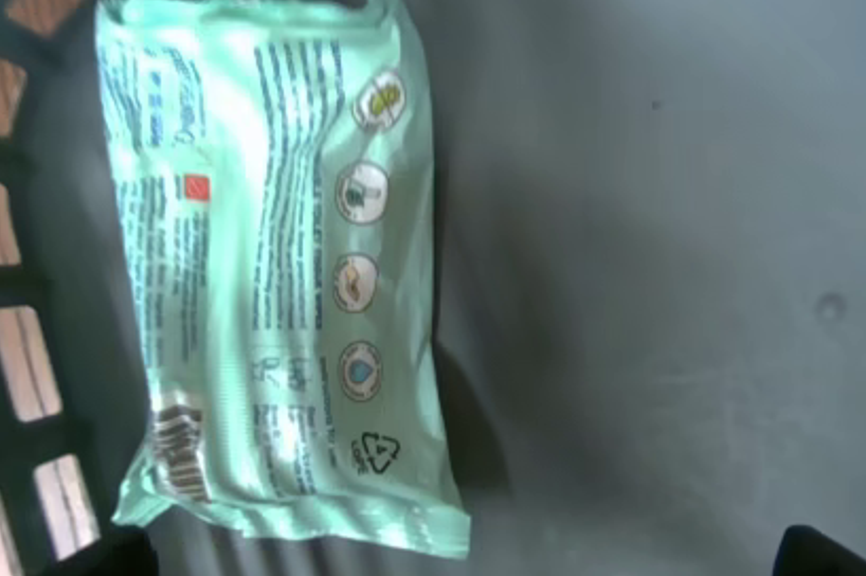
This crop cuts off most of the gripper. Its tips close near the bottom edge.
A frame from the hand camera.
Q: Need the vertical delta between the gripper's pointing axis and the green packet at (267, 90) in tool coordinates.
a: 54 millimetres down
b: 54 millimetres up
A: b: 54 millimetres up
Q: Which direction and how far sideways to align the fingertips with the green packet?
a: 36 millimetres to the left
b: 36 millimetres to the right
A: a: 36 millimetres to the left
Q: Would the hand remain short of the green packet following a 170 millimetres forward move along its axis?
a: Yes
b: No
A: b: No
